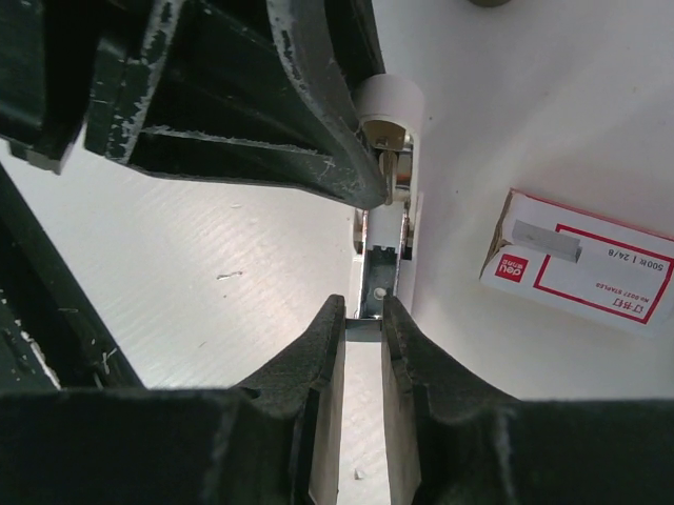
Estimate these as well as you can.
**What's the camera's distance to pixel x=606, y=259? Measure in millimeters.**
157

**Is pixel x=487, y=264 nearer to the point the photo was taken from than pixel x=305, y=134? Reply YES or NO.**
NO.

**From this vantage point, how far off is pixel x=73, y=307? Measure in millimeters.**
253

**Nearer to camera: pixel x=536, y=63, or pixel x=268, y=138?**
pixel x=268, y=138

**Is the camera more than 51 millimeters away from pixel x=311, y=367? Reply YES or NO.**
YES.

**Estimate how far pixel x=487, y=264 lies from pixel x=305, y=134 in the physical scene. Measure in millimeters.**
92

